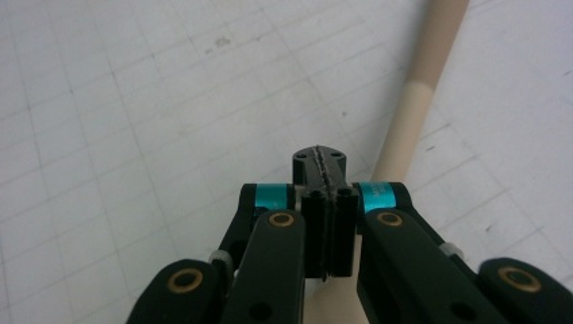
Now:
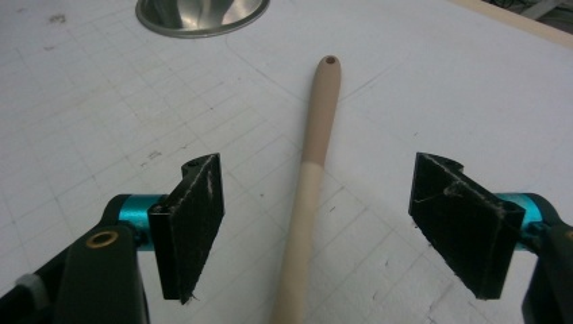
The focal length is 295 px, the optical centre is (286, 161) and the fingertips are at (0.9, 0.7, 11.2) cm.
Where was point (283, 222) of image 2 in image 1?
[367, 150]
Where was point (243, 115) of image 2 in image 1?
[335, 10]
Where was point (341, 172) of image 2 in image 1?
[450, 105]
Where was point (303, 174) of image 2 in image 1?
[407, 95]
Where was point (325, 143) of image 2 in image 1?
[439, 63]
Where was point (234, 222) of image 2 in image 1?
[305, 139]
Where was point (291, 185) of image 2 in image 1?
[383, 108]
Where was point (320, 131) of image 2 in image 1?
[436, 46]
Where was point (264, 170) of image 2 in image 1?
[351, 84]
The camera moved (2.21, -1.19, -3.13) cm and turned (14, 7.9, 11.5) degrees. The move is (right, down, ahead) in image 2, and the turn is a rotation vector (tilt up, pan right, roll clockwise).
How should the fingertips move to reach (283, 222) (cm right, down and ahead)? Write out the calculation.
Same point in image 1: (367, 150)
Lens distortion: small
Corrected for the turn = (367, 150) rotated by (-14, -7.9, -11.5) degrees = (329, 210)
Parallax in x = 329 - 283 = 46 px
Pixels from centre = 329 - 286 = 43 px
Depth = (focal length * move right - pixels from centre * move ahead) / parallax = (295 * 2.21 - 43 * (-3.13)) / 46 = (651.95 - (-134.59)) / 46 = 786.54 / 46 = 17.1 cm
Right of the camera = (x - centre x) * depth / focal length = (283 - 286) * 17.1 / 295 = -0.2 cm
Down from the camera = (y - centre y) * depth / focal length = (222 - 161) * 17.1 / 295 = 3.5 cm
From the fingertips = (right, down, depth) - fingertips = (-0.2, 3.5, 17.1) - (0.9, 0.7, 11.2) = (-1.1, 2.8, 5.9) cm
Would the fingertips close on that exact spot? no
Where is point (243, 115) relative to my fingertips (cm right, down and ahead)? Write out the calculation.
Same point in image 1: (335, 10)
Lens distortion: small
Corrected for the turn = (335, 10) rotated by (-14, -7.9, -11.5) degrees = (270, 91)
Parallax in x = 270 - 243 = 27 px
Pixels from centre = 270 - 286 = -16 px
Depth = (focal length * move right - pixels from centre * move ahead) / parallax = (295 * 2.21 - (-16) * (-3.13)) / 27 = (651.95 - 50.08) / 27 = 601.87 / 27 = 22.3 cm
Right of the camera = (x - centre x) * depth / focal length = (243 - 286) * 22.3 / 295 = -3.3 cm
Down from the camera = (y - centre y) * depth / focal length = (115 - 161) * 22.3 / 295 = -3.5 cm
From the fingertips = (right, down, depth) - fingertips = (-3.3, -3.5, 22.3) - (0.9, 0.7, 11.2) = (-4.2, -4.2, 11.1) cm
Would the fingertips close on that exact spot? no
